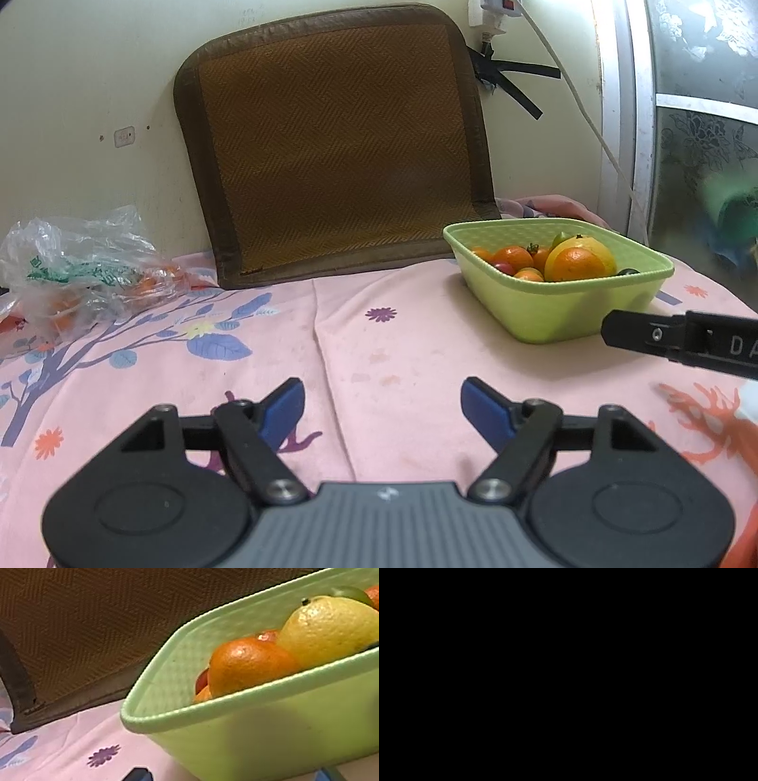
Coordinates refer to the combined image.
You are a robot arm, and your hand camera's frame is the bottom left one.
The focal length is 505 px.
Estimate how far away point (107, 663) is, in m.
0.515
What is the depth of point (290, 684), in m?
0.191
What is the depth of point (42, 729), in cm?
44.8
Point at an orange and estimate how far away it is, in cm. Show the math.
Pixel: (250, 662)
Edges: (207, 674), (287, 650)
Size in pixels = √((287 − 207)² + (674 − 650)²) = 84 px
Actual size ≈ 3.7 cm
Depth = focal length × actual size ÷ size in pixels = 505 × 3.7 ÷ 84 = 22.2 cm
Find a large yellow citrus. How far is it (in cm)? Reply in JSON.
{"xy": [338, 631], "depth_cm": 22.7}
